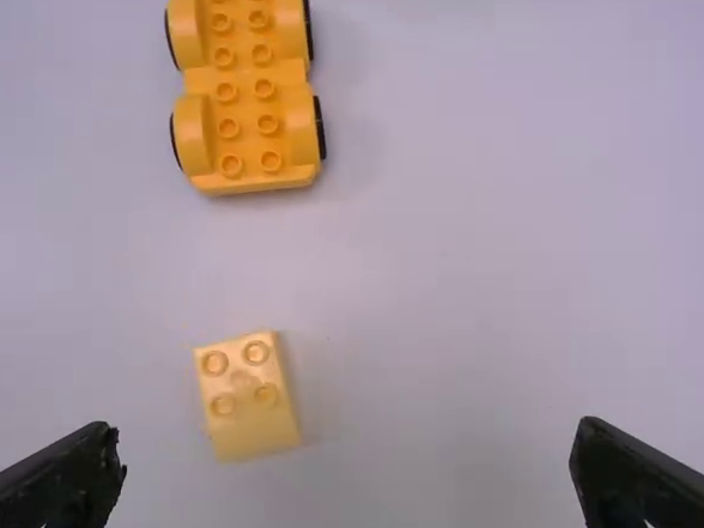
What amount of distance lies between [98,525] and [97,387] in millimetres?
120

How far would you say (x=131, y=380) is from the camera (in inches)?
7.56

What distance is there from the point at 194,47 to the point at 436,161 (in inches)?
4.42

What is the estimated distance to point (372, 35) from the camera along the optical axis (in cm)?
22.3

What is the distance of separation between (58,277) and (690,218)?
281mm

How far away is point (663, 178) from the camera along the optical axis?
0.216m

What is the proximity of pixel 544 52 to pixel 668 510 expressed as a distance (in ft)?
0.698

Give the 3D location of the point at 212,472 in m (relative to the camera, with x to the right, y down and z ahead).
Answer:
(-0.057, 0.085, 0.187)

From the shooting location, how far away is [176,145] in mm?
180

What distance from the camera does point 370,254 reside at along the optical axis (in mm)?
205

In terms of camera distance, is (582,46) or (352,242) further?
(582,46)

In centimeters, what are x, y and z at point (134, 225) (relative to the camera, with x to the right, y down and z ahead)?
(-9.5, -1.7, 20.3)

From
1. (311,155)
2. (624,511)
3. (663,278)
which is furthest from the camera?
(663,278)

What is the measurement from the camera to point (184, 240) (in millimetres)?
203

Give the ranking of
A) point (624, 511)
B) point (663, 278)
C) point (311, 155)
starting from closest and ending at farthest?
point (624, 511)
point (311, 155)
point (663, 278)

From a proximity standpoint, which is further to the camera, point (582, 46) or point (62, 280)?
point (582, 46)

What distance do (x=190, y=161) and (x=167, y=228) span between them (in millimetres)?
37

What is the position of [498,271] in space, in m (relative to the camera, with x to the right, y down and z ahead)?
(0.064, 0.003, 0.205)

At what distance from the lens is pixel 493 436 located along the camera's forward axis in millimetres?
193

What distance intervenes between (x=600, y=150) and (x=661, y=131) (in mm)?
31

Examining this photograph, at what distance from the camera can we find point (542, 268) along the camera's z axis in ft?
0.677

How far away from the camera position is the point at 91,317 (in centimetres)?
19.6

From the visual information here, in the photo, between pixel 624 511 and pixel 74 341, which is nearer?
pixel 624 511
